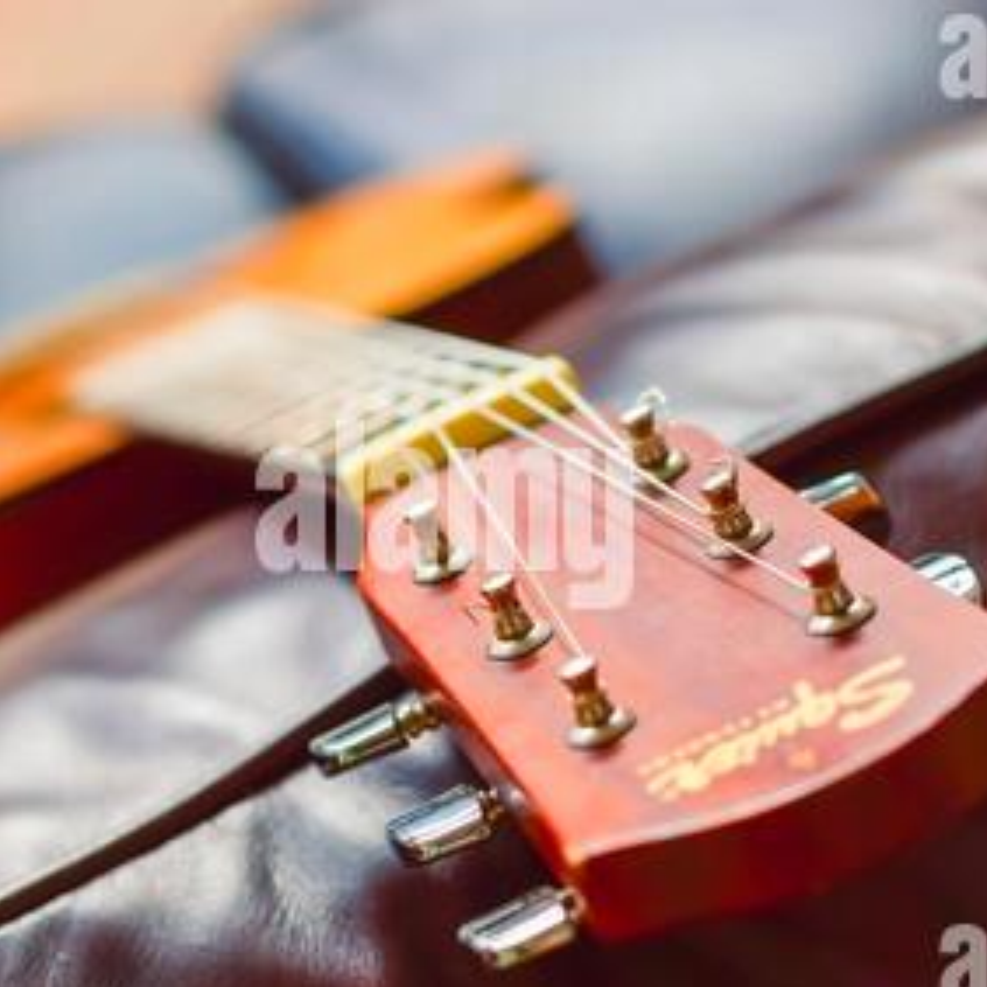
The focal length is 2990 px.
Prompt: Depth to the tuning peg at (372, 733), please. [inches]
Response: 19.5 in

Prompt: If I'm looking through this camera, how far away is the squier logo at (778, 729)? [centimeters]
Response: 43.3 cm

